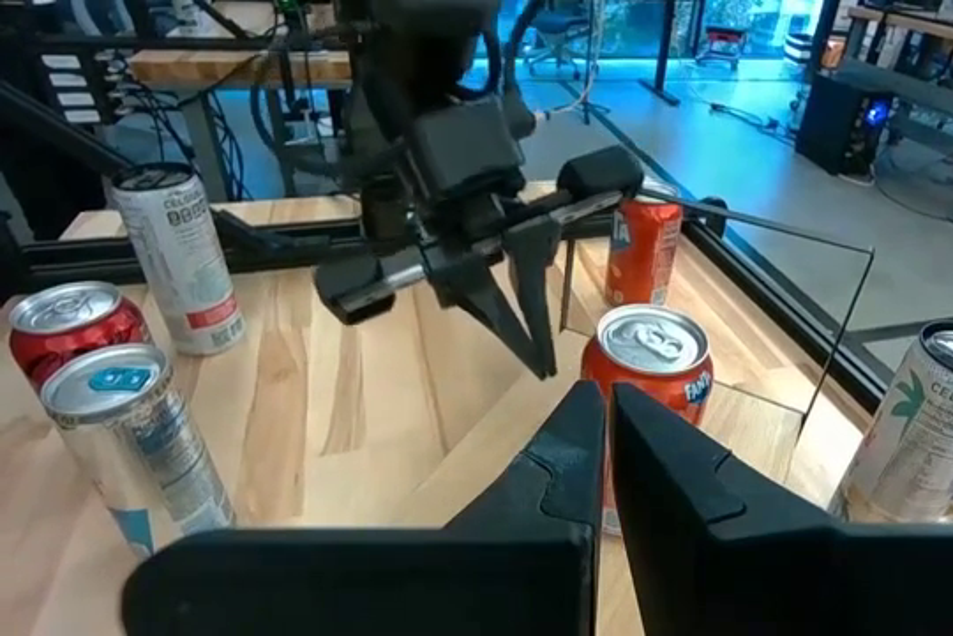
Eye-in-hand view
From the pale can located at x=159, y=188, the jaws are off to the right as seen in the photo.
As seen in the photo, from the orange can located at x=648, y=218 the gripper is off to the left.
